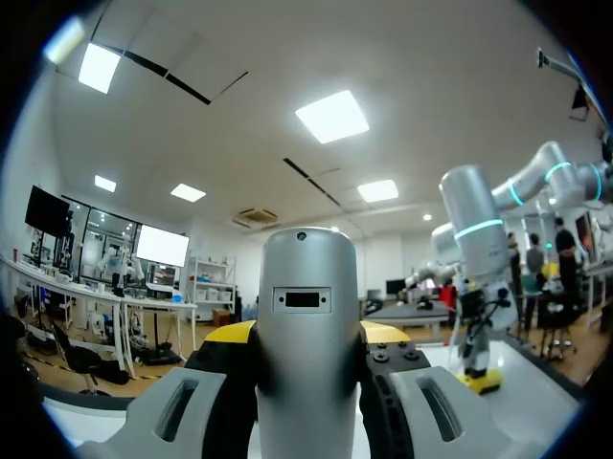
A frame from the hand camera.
What's the depth to point <178, 224> (metres)?

about 4.48 m

Point <426, 195> — depth (metres)?

about 3.39 m

Between point <238, 92> and point <465, 342>, which is further from where the shot was taken?

point <238, 92>

